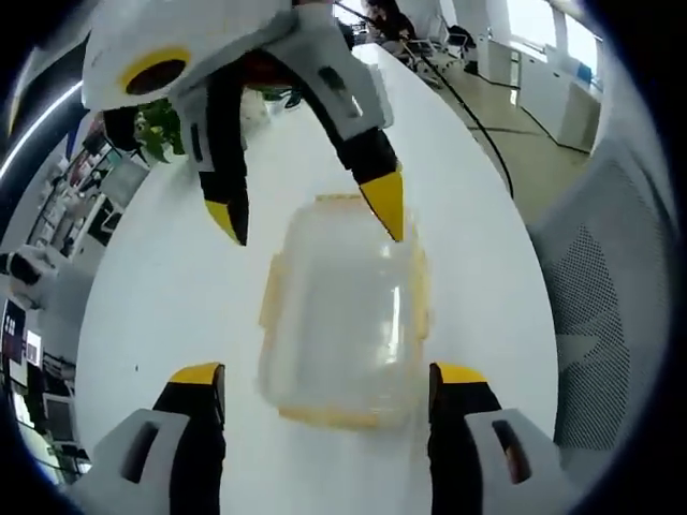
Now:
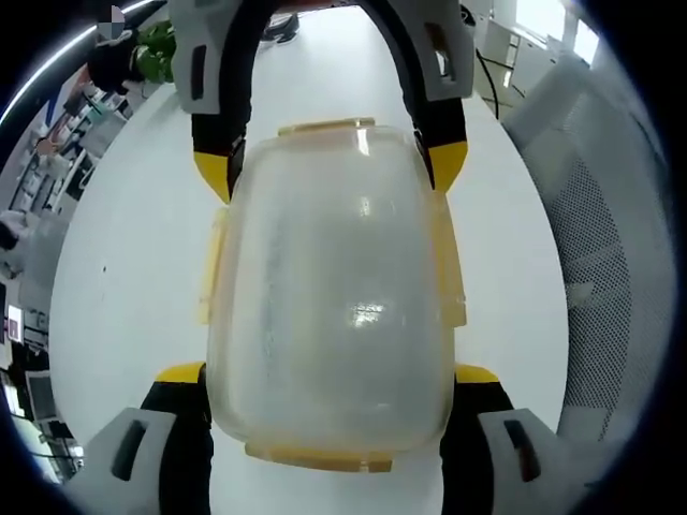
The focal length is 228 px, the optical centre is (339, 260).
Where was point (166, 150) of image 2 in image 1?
[183, 250]
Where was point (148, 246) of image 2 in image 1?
[182, 364]
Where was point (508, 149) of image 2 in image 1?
[532, 270]
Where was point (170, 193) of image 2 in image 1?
[194, 314]
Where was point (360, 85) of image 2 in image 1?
hidden
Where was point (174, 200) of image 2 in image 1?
[200, 324]
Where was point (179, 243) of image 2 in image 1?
hidden
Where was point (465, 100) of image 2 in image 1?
[491, 199]
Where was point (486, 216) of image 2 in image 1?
[495, 371]
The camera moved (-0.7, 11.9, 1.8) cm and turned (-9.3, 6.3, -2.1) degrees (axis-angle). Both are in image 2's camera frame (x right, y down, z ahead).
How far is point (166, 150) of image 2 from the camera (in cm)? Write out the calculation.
Match in image 1: (183, 250)
Lens distortion: too large to triangulate
Depth: about 29.6 cm
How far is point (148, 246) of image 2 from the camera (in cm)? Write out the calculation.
Match in image 1: (182, 364)
Lens distortion: too large to triangulate
Depth: about 21.8 cm
